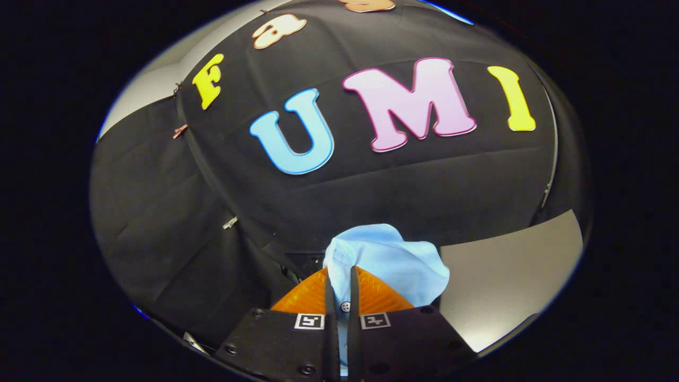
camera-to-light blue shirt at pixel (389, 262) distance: 14cm
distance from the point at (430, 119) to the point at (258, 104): 63cm
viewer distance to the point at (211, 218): 81cm
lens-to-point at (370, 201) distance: 68cm
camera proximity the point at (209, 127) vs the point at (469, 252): The point at (469, 252)
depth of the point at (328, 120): 52cm
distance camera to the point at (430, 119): 44cm
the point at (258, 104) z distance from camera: 53cm
